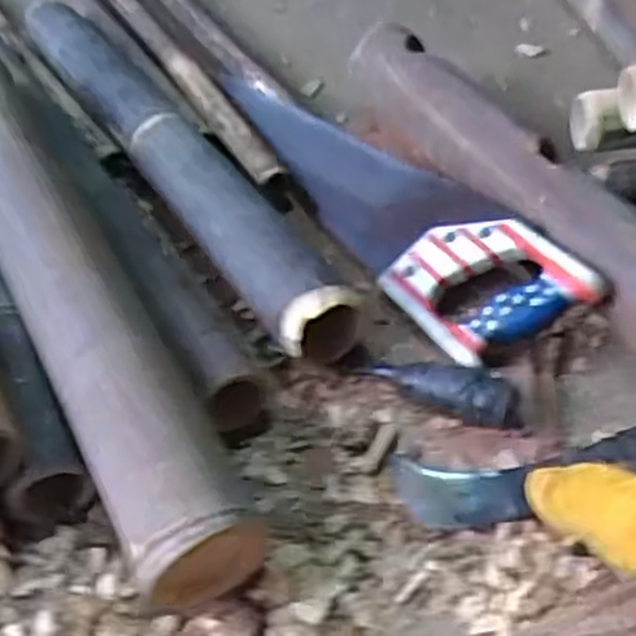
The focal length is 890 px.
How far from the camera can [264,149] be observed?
810mm

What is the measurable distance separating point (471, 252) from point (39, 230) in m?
0.32

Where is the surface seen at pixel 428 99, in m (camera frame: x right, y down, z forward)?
(0.100, -0.197, 0.791)

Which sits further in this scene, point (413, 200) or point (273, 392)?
point (413, 200)

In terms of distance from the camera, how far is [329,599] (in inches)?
21.27

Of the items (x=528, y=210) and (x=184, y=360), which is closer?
(x=184, y=360)

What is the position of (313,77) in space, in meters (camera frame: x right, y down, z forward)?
(-0.005, -0.275, 1.010)

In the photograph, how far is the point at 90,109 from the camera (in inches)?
36.18

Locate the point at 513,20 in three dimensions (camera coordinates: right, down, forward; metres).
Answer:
(0.235, -0.359, 1.050)

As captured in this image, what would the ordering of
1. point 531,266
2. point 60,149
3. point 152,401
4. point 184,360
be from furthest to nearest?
point 60,149, point 531,266, point 184,360, point 152,401

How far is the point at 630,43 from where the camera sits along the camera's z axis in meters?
0.91

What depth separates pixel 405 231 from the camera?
2.369 feet

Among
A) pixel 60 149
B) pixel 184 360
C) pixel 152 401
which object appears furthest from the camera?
pixel 60 149

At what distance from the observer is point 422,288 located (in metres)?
0.69

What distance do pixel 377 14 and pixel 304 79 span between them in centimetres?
15.7

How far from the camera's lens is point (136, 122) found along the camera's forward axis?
0.83 m

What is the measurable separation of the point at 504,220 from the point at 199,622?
0.36m

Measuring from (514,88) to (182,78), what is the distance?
13.98 inches

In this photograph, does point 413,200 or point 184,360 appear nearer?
point 184,360

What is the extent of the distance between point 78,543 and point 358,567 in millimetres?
181

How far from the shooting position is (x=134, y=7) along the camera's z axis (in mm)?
1099

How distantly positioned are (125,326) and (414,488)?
0.713ft

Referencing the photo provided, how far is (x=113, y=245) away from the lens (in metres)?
0.69
